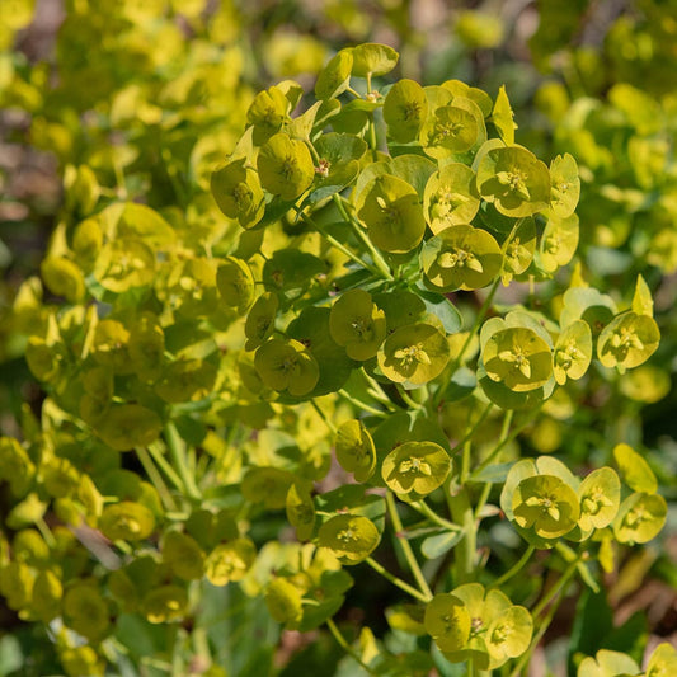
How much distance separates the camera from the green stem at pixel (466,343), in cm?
34.6
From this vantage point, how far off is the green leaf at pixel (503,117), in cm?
32.1
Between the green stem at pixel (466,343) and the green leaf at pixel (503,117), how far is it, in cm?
5.7
